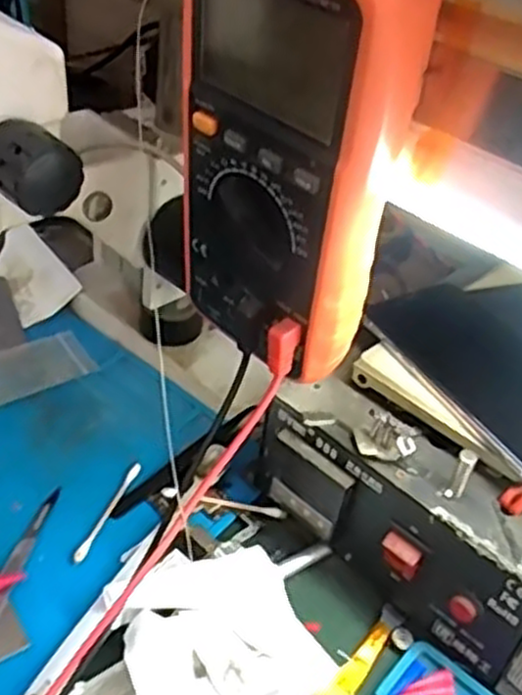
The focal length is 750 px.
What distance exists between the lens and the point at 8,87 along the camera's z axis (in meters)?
0.287

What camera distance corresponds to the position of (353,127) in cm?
24.3

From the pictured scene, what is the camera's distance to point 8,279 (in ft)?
1.846

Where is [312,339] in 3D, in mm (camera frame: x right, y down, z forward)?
(21, -4, 311)

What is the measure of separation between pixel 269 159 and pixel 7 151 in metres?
0.101

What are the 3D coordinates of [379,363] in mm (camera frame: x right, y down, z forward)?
(63, 8, 399)

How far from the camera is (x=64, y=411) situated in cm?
48.3

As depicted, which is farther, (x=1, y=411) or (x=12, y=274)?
(x=12, y=274)

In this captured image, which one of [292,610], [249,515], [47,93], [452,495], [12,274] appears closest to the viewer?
[47,93]

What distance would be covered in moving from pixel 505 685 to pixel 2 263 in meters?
0.426

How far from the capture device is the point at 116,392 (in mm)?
501

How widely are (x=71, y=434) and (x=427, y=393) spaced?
22.0 centimetres

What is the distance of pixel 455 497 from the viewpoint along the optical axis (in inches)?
14.06

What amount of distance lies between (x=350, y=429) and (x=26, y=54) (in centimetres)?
22.6

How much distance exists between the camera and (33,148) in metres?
0.289

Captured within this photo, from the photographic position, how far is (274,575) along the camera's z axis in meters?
0.407

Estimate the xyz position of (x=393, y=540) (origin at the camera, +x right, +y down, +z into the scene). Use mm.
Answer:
(64, 93, 372)

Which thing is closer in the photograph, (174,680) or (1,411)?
(174,680)

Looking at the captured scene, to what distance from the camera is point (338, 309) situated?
30.4 cm

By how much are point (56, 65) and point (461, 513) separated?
264 millimetres

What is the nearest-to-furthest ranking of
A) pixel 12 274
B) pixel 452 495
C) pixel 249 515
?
pixel 452 495 < pixel 249 515 < pixel 12 274

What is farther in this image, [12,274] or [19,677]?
[12,274]
